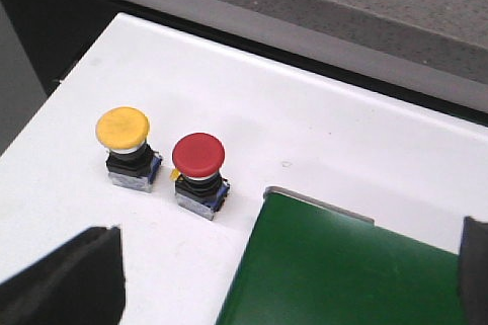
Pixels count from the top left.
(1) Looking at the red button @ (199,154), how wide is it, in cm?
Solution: 3.7 cm.
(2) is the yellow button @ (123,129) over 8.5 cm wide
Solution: No.
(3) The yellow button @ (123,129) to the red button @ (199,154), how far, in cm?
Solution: 6.0 cm.
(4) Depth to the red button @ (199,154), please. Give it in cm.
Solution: 36.1 cm.
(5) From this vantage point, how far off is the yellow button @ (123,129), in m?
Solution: 0.366 m.
